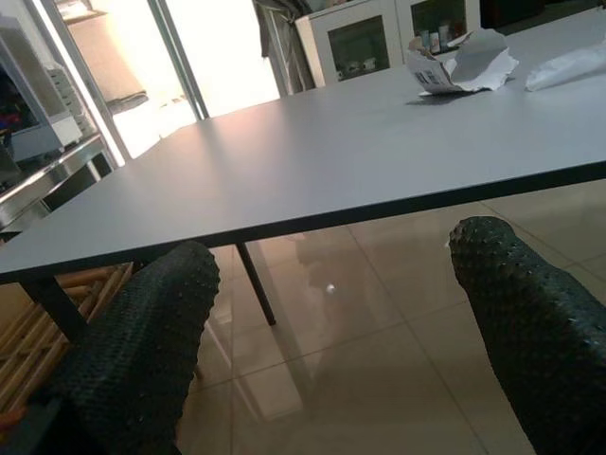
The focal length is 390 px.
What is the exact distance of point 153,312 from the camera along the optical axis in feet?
0.22

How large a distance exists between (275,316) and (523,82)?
47.43 inches

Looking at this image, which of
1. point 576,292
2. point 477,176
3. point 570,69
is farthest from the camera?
point 570,69

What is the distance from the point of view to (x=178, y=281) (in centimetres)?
7.8

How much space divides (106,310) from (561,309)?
7.8 centimetres

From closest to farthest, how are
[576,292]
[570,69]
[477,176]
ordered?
1. [576,292]
2. [477,176]
3. [570,69]

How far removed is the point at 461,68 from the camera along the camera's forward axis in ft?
1.75

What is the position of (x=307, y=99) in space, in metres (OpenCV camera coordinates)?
(0.002, -0.245, 0.739)

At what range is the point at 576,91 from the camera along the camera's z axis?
406mm

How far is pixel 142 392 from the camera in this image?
62mm

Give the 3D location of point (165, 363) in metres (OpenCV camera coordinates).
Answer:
(-0.025, 0.025, 0.069)

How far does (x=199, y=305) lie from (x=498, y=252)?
66 millimetres

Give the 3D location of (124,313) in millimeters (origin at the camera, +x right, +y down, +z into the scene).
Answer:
(-32, 15, 66)

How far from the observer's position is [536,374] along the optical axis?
0.219 feet

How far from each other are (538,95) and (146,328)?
0.49 m

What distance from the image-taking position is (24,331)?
3.015 ft

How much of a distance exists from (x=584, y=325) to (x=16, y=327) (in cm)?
115.8

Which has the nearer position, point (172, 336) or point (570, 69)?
point (172, 336)

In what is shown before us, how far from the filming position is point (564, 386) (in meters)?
0.06

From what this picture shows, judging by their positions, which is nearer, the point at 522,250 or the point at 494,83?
the point at 522,250

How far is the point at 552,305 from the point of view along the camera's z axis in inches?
2.56

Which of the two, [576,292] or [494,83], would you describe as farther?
[494,83]

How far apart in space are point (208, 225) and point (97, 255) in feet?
0.40
